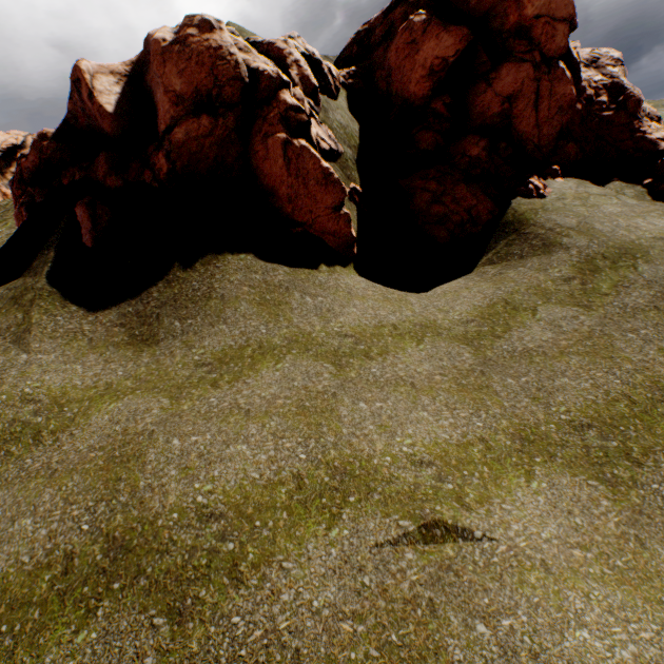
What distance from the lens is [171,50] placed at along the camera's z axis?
27.3 ft

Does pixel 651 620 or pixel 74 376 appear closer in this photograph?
pixel 651 620

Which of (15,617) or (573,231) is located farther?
(573,231)

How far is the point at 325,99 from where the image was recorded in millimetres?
12047

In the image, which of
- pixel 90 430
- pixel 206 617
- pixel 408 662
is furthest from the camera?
pixel 90 430

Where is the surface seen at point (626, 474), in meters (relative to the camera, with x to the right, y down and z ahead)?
(4.58, 2.22, 5.23)

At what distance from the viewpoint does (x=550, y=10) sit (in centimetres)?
1094

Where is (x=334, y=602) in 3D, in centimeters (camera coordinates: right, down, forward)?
(3, 300, 373)

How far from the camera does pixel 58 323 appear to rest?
7.54 meters

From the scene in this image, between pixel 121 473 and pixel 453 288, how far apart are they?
8.82m

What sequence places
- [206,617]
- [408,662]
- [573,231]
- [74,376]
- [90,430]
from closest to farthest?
[408,662], [206,617], [90,430], [74,376], [573,231]

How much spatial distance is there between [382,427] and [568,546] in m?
2.83

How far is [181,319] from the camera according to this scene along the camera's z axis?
7.61 m

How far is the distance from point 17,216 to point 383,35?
49.3 feet

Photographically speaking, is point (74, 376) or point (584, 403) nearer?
point (584, 403)

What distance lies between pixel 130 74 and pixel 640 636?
15.6 m

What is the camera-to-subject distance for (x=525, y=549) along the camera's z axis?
167 inches

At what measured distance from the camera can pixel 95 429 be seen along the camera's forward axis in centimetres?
572

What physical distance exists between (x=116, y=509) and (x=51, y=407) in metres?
2.85

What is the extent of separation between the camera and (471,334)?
7828 millimetres

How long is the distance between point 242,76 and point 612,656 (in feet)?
39.2

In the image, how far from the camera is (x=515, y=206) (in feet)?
36.8

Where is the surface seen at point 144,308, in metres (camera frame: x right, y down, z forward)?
(-4.35, -0.55, 7.84)
